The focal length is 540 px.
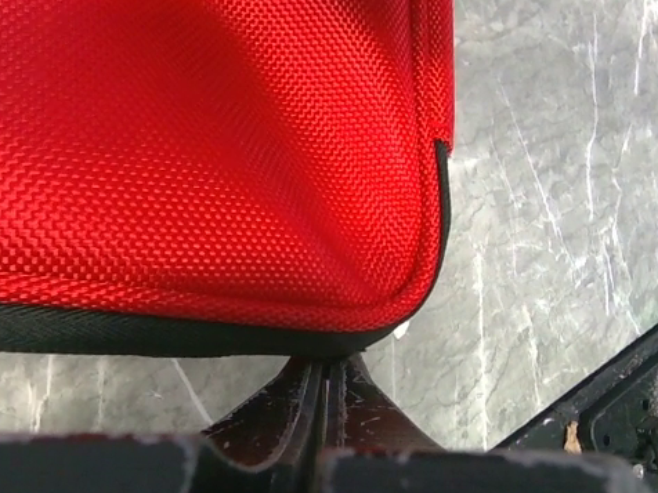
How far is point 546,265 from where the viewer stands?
279mm

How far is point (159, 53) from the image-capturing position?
11.3 cm

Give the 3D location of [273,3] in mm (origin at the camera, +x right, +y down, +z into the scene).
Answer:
(-12, -54, 124)

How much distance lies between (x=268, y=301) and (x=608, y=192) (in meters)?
0.28

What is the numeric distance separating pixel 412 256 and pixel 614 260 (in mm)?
234

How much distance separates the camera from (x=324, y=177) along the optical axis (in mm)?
120

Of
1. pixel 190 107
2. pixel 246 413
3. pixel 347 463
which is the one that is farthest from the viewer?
pixel 190 107

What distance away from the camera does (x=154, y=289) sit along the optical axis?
0.10 metres

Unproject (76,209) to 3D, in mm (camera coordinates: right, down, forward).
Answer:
(-42, -6, 93)

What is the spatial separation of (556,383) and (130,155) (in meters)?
0.24

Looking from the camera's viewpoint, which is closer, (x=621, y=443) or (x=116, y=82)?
(x=116, y=82)

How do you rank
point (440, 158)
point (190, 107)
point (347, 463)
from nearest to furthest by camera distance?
1. point (347, 463)
2. point (190, 107)
3. point (440, 158)

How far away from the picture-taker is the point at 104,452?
0.03m

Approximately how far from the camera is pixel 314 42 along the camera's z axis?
0.411ft

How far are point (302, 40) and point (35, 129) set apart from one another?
0.06m

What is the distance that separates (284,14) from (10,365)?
0.413ft

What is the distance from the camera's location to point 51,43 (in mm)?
102

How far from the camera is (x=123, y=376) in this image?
174 millimetres

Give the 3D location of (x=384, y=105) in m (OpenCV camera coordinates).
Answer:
(0.013, -0.033, 0.128)

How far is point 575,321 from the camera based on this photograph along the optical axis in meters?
0.28

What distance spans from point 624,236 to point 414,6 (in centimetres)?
24.2

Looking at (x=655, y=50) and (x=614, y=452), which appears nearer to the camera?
(x=614, y=452)

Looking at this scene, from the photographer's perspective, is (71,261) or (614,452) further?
(614,452)
